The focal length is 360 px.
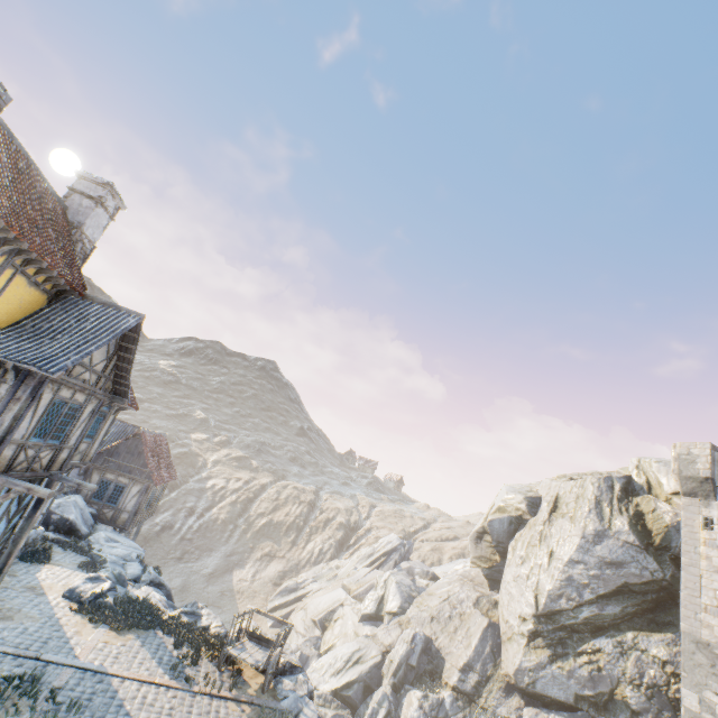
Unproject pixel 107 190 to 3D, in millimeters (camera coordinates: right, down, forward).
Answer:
(-10118, -6783, 14422)

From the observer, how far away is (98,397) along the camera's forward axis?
13.2m

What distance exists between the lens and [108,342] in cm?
1158

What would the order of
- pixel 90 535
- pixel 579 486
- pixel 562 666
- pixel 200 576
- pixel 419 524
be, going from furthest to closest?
pixel 419 524 > pixel 200 576 > pixel 579 486 > pixel 562 666 > pixel 90 535

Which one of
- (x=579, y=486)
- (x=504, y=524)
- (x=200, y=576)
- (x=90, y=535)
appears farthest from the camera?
(x=200, y=576)

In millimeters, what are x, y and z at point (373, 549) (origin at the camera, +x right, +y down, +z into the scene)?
(1714, 23240, 43875)

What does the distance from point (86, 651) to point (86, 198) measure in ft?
51.4

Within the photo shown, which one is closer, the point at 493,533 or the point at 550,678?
the point at 550,678

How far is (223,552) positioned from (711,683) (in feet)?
148

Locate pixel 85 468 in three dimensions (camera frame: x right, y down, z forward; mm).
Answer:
(-17609, 7051, 23141)

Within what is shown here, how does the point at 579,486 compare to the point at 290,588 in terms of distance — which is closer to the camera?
the point at 579,486

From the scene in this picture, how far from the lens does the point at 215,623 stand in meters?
14.3

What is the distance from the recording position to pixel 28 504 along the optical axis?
11953 mm

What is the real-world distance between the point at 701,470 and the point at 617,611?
949 cm

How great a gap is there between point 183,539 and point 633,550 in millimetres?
46047

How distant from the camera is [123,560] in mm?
17578

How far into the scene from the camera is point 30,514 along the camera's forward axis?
1166 cm

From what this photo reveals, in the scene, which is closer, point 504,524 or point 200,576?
point 504,524

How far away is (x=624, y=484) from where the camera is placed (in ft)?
81.9

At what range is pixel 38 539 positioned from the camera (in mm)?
15773

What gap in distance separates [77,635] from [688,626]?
1024 inches

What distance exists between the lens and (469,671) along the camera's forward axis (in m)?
24.6

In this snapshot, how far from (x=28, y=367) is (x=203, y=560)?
42.3m
